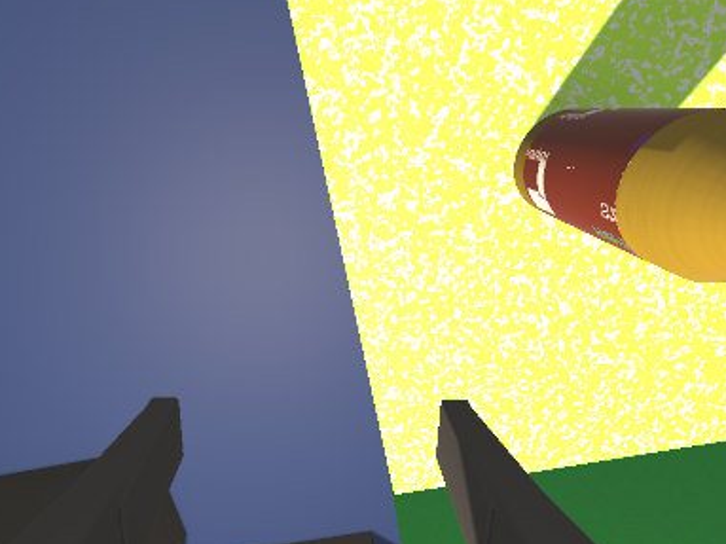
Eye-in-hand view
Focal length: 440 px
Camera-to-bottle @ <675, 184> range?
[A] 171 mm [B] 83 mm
A
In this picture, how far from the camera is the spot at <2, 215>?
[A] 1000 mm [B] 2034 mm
A
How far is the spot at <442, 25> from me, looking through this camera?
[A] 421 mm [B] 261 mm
B
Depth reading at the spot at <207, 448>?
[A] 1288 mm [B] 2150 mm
A
